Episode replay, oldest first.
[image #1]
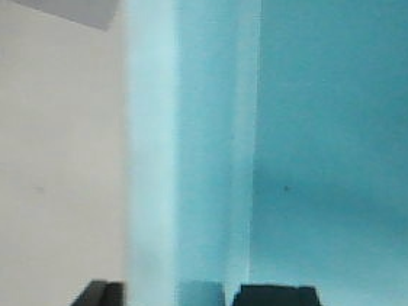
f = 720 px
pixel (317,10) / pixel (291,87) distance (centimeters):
2
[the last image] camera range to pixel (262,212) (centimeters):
18
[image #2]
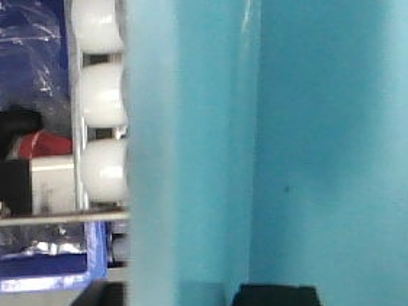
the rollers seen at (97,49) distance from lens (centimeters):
22
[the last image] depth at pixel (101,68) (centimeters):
22
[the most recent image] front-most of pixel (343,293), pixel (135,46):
pixel (135,46)
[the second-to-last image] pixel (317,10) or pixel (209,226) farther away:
pixel (317,10)
